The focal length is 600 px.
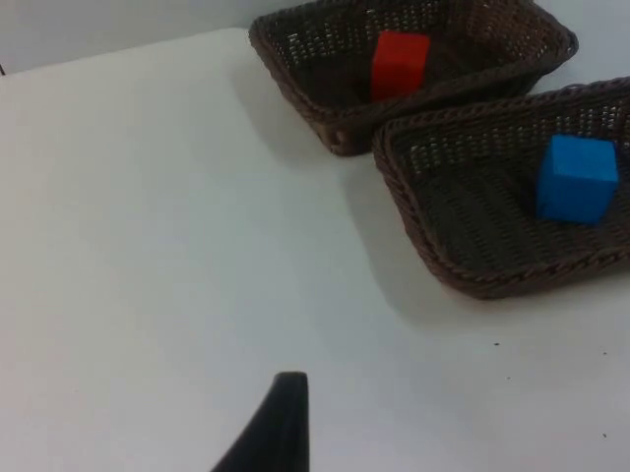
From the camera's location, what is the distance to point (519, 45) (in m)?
0.637

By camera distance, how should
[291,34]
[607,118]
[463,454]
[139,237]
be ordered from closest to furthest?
[463,454]
[139,237]
[607,118]
[291,34]

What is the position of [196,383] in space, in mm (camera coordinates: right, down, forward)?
(-87, 97, 431)

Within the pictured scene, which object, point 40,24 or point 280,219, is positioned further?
point 40,24

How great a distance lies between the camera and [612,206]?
52.1 centimetres

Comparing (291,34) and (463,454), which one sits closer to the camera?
(463,454)

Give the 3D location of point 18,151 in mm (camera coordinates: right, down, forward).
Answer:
(-293, -94, 594)

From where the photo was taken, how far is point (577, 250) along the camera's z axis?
491mm

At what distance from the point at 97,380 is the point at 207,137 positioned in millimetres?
272

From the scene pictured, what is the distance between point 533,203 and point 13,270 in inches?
17.27

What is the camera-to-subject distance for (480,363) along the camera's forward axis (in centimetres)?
43.8

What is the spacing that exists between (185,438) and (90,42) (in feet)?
1.590

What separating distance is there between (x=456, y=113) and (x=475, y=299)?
167 mm

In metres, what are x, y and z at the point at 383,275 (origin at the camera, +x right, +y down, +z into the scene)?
(0.052, 0.023, 0.491)

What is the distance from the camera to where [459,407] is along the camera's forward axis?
41.7 centimetres

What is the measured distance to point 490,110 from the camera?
0.528m

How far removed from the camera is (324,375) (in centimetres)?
43.4

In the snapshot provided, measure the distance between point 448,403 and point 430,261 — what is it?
0.099m

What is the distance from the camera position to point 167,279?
0.490m

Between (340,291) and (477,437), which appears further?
(340,291)

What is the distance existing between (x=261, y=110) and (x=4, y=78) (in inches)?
11.60

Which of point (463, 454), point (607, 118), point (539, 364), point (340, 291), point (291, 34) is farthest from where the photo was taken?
point (291, 34)

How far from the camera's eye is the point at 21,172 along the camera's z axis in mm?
574
